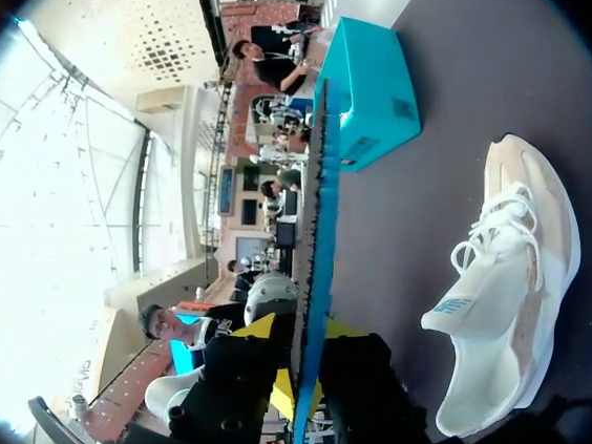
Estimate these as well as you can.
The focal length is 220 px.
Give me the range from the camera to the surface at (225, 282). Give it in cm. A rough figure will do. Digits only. 745
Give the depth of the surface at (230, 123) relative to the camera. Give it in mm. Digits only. 6802
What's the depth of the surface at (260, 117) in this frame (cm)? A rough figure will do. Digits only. 638
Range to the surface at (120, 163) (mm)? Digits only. 5578
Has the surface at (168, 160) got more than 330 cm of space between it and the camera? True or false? True
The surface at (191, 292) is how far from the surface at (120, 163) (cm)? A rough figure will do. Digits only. 539
